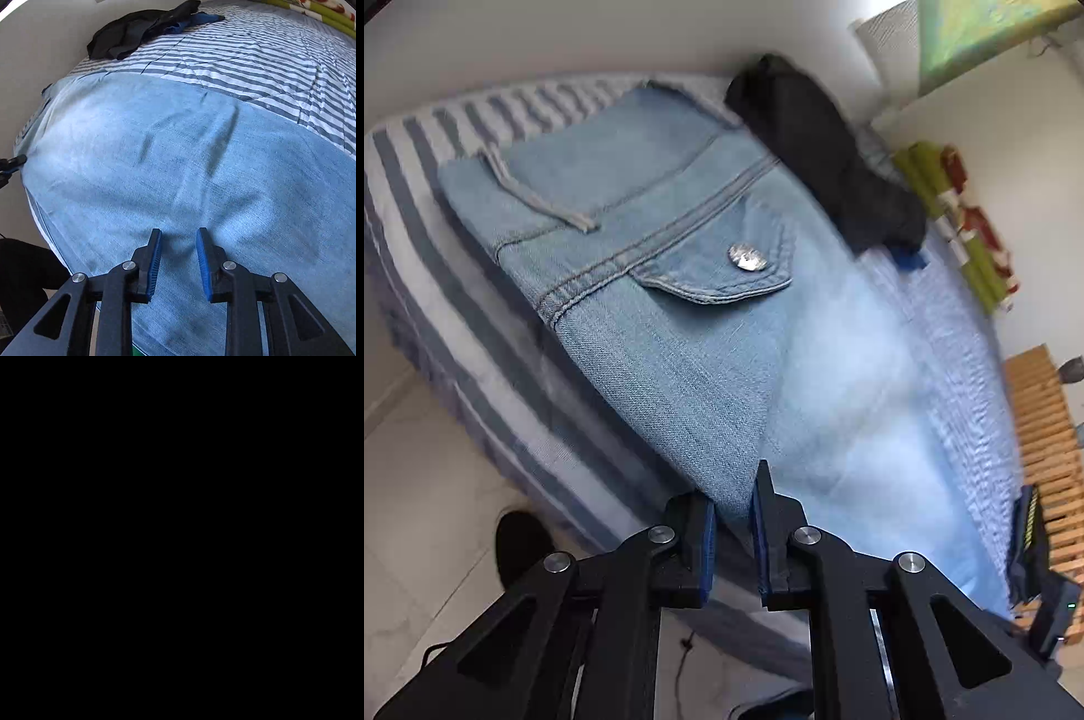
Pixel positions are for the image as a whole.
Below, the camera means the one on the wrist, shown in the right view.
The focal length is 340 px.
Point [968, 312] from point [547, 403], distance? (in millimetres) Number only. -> 1001
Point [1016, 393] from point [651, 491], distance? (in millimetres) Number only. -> 1748
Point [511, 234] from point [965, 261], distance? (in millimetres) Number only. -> 1656
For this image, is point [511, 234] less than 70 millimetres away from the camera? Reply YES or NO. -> NO.
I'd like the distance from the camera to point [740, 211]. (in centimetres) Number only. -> 19.9
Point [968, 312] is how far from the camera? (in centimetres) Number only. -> 77.6
